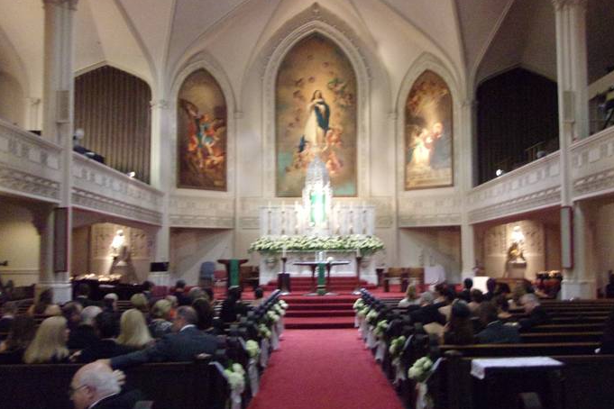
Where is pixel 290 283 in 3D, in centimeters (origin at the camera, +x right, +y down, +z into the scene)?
(-48, 236, 2273)

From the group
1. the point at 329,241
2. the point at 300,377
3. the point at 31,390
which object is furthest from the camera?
the point at 329,241

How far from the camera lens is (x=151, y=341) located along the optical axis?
6558mm

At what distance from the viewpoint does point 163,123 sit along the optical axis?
25.0 meters

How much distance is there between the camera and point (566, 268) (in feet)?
52.6

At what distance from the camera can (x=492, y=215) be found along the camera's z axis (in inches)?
877

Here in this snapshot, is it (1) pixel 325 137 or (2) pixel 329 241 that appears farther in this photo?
(1) pixel 325 137

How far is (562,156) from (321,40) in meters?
13.8

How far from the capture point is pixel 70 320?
834 centimetres

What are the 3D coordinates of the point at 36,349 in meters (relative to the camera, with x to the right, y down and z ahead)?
(-1.98, 1.06, 5.67)

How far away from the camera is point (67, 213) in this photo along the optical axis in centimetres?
1607

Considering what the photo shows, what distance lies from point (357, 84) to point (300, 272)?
8.00 m

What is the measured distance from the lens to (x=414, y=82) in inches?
1078

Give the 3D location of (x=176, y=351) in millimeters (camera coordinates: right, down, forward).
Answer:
(-1081, 1221, 6356)

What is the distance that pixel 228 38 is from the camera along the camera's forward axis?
86.9 ft

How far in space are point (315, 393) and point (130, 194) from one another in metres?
13.3

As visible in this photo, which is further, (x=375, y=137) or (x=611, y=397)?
(x=375, y=137)

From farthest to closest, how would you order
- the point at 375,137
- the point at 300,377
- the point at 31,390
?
the point at 375,137
the point at 300,377
the point at 31,390

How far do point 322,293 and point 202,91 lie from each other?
33.8ft

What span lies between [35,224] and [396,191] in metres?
14.8

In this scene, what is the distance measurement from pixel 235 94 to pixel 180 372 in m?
22.6

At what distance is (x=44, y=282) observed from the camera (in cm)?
1565

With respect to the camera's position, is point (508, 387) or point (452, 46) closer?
point (508, 387)
